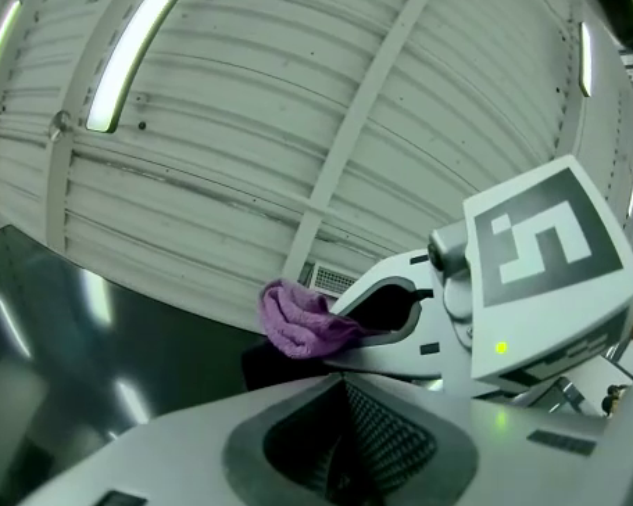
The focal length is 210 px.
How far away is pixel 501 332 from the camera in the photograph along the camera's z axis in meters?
0.052

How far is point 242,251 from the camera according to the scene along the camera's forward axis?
137.0 centimetres

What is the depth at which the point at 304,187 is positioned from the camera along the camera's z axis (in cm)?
127.3

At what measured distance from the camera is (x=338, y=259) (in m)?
1.418

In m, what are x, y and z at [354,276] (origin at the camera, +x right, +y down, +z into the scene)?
(0.230, 0.143, 1.242)

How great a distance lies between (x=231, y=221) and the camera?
4.287 feet

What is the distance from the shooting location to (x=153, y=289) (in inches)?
54.97

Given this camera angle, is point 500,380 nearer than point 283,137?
Yes

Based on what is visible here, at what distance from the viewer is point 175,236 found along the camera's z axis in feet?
4.287

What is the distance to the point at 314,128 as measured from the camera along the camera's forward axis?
1.176 m

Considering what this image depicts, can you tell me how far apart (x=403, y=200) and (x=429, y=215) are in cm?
24.0

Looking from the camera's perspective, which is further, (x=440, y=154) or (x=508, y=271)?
(x=440, y=154)

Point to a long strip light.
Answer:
(145, 38)

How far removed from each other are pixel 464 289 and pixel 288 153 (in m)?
1.305

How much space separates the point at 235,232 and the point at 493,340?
141.4 cm

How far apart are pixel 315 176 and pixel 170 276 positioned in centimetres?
124.3

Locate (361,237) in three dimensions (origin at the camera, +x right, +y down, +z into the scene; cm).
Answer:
(29.9, -10.4, 137.1)

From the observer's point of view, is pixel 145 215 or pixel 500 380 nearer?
pixel 500 380
